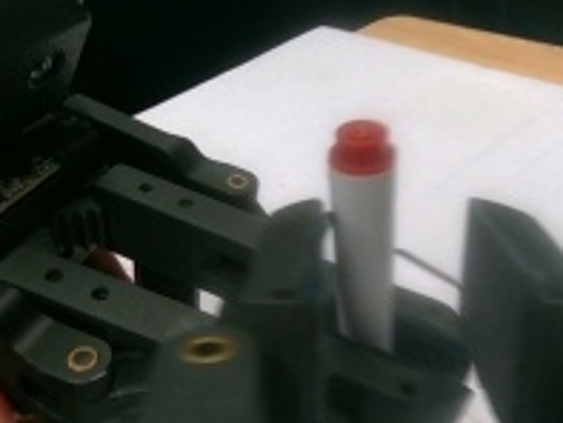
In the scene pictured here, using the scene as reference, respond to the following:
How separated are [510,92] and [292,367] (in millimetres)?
413

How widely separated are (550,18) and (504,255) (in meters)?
1.773

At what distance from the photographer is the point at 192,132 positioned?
1.586 feet

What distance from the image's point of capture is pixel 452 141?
1.315ft

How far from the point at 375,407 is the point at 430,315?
2.3 centimetres

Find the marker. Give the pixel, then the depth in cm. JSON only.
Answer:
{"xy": [364, 241], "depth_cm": 8.9}

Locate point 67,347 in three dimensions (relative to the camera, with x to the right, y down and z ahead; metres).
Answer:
(-0.038, 0.024, 0.114)

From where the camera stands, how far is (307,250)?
8.4 centimetres

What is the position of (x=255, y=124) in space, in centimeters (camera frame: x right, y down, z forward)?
(-1.8, -6.5, 47.6)

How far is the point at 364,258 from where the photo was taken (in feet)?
0.301

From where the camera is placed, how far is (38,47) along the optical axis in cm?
13.3

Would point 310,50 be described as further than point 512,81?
Yes

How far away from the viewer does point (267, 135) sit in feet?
1.504

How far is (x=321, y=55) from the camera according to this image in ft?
1.830

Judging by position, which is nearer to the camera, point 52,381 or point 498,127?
point 52,381

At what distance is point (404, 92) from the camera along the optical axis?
1.541 feet

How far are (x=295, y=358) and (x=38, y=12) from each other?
0.103 m

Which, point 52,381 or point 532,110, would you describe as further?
point 532,110
